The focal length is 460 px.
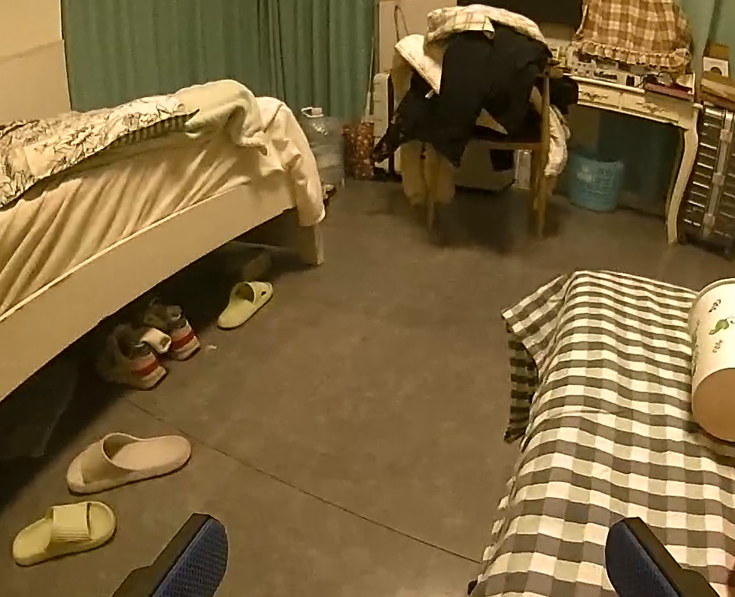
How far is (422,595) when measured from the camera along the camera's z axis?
23.55 inches

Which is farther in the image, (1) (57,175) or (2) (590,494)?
(1) (57,175)

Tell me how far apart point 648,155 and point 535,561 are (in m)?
2.456

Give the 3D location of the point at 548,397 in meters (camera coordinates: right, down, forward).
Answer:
(0.102, 0.054, 0.244)

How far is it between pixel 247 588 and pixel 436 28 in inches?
64.62

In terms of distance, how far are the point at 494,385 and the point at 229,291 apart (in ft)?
2.939

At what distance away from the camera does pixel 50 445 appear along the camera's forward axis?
0.907 meters

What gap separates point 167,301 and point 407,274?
77.4 cm

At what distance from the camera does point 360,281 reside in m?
1.516

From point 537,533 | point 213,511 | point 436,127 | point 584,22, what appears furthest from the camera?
point 584,22

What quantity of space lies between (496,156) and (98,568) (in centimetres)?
219.7

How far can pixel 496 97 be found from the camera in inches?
52.42

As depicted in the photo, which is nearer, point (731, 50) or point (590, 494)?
point (590, 494)

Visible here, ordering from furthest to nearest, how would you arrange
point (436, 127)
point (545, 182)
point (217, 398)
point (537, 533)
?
1. point (545, 182)
2. point (436, 127)
3. point (217, 398)
4. point (537, 533)

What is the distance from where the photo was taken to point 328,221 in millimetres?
2039

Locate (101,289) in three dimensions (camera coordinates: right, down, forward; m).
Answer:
(-0.582, -0.046, 0.899)

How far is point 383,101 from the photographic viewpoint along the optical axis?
261.5 centimetres

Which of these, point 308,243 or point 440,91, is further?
point 308,243

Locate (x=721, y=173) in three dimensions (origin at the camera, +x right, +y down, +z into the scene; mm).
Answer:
(1549, -663, 1602)

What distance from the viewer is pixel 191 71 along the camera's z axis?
102.68 inches

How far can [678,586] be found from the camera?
60 mm

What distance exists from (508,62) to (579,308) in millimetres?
1255

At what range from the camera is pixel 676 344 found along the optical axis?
27.1 centimetres
